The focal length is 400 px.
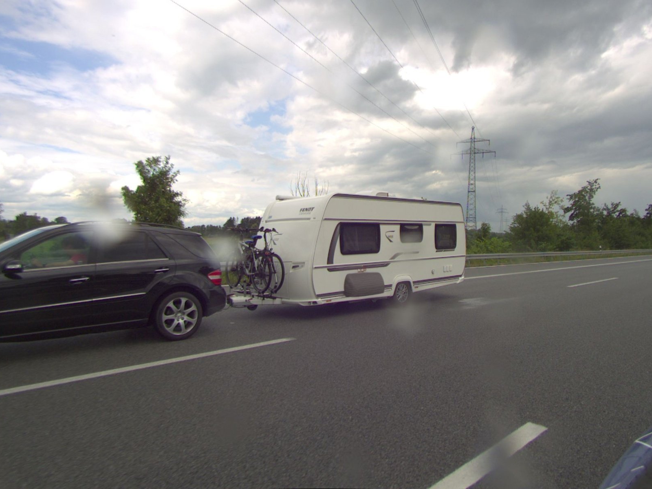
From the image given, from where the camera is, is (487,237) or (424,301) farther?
(487,237)

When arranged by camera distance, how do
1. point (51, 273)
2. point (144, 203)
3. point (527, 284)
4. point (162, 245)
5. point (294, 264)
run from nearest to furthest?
point (51, 273)
point (162, 245)
point (294, 264)
point (527, 284)
point (144, 203)

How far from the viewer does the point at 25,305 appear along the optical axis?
5.09 m

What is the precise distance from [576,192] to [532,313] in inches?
3002

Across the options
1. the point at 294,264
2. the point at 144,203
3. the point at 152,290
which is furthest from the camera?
the point at 144,203

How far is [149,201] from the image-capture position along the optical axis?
66.1ft

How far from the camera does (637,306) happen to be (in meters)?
9.33

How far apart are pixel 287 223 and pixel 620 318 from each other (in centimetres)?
700

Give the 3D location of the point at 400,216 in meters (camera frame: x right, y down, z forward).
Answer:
(1.72, -0.63, 9.39)

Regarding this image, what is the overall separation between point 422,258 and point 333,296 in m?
3.08

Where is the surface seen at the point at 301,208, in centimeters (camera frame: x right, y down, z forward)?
(-56, -78, 917)

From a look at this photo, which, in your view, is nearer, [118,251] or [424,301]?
[118,251]

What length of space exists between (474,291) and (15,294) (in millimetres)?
10969

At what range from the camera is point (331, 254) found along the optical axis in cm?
800

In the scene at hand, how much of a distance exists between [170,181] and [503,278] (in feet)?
52.3

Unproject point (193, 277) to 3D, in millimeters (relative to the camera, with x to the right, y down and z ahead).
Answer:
(-2075, 502, 6329)

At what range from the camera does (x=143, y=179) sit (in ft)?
66.3

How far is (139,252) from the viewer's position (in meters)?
5.94

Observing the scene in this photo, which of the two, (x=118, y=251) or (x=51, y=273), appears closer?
(x=51, y=273)

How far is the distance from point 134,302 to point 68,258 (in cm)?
100

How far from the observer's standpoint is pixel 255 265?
865cm

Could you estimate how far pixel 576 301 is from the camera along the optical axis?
1008 cm

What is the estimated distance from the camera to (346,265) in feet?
27.2
